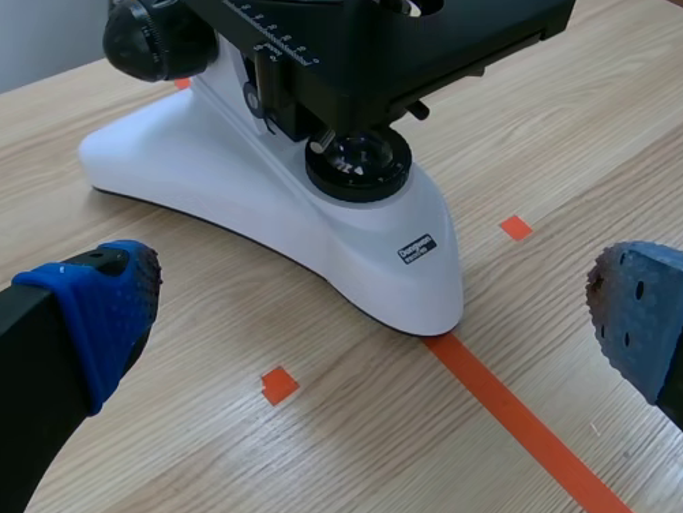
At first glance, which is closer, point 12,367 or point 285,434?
point 12,367

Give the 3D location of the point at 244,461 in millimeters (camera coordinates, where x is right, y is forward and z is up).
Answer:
(-53, 287, -112)

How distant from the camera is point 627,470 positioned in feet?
0.962

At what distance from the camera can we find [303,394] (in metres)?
0.313

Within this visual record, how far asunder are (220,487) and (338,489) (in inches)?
2.47

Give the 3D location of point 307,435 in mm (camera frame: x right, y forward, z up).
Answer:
(-19, 297, -101)

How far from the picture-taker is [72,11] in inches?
50.84

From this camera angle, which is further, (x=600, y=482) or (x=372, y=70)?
(x=600, y=482)

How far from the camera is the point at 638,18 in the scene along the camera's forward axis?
0.615 meters

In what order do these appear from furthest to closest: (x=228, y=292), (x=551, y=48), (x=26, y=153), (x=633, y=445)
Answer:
(x=551, y=48), (x=26, y=153), (x=228, y=292), (x=633, y=445)

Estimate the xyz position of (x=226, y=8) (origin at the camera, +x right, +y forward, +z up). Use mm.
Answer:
(-52, 243, 112)

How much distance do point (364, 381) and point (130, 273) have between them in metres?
0.238

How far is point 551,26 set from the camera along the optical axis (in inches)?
9.92

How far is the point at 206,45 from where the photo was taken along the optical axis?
321 mm

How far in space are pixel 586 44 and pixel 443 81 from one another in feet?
1.426

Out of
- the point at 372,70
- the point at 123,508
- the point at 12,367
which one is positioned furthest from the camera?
the point at 123,508

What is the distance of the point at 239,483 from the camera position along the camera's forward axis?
280 mm

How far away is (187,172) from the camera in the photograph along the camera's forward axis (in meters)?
0.358

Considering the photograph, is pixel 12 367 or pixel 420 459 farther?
pixel 420 459

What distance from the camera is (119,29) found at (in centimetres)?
31.0

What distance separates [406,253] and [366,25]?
5.14 inches

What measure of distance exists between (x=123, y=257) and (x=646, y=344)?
3.83 inches

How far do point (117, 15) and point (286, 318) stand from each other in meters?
0.206
